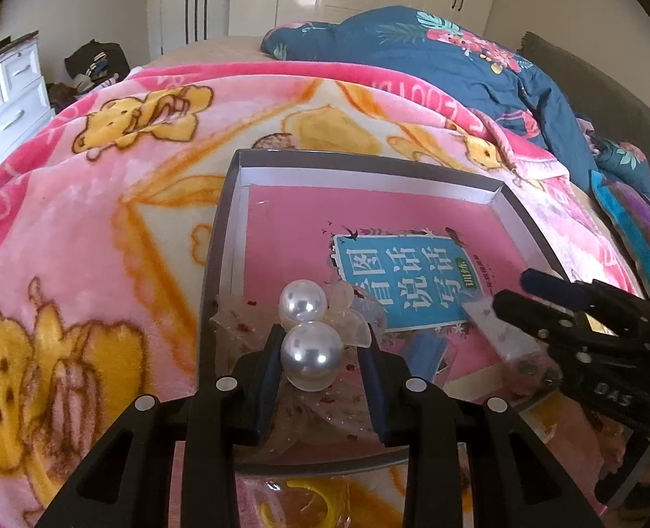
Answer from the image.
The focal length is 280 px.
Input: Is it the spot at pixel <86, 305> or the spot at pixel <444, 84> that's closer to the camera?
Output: the spot at pixel <86, 305>
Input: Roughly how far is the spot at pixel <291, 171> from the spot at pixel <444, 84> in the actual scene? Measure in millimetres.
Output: roughly 383 millimeters
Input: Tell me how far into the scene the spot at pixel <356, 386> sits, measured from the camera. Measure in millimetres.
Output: roughly 123 millimeters
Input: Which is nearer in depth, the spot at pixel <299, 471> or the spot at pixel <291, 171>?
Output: the spot at pixel <299, 471>
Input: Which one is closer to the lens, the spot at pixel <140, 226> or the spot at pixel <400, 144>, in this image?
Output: the spot at pixel <140, 226>
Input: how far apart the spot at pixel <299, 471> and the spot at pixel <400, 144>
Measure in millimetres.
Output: roughly 369 millimeters
